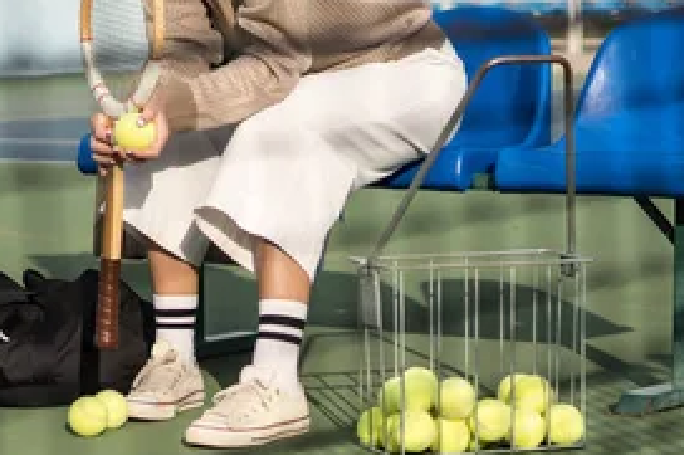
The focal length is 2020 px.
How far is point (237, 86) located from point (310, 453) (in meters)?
0.66

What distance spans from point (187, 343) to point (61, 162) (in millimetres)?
5215

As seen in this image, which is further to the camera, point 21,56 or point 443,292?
point 443,292

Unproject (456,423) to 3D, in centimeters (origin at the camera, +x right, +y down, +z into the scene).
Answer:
(20, 35, 356)

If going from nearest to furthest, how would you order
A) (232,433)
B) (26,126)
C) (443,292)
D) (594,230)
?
(232,433), (443,292), (594,230), (26,126)

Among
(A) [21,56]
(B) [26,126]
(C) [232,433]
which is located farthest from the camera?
(B) [26,126]

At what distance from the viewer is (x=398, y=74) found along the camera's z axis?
3.83 m

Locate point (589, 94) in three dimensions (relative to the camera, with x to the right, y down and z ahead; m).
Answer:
(0.53, -0.29, 4.33)

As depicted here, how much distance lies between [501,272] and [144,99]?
1.97m

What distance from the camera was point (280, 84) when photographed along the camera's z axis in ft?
11.8

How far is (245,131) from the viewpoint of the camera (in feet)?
12.0

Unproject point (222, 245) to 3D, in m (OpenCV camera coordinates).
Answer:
(-0.22, 0.03, 3.73)

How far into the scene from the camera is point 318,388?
4.19 metres

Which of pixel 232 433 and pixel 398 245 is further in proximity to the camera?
pixel 398 245

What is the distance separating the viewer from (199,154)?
391cm

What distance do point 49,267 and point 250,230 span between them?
7.76 feet

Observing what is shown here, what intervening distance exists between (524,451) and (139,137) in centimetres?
86

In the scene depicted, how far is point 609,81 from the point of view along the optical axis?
14.2 feet

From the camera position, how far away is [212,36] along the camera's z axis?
387cm

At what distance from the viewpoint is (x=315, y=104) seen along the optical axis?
147 inches

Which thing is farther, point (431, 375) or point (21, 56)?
point (431, 375)

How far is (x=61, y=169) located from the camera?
29.7ft

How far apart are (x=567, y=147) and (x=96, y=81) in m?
0.94
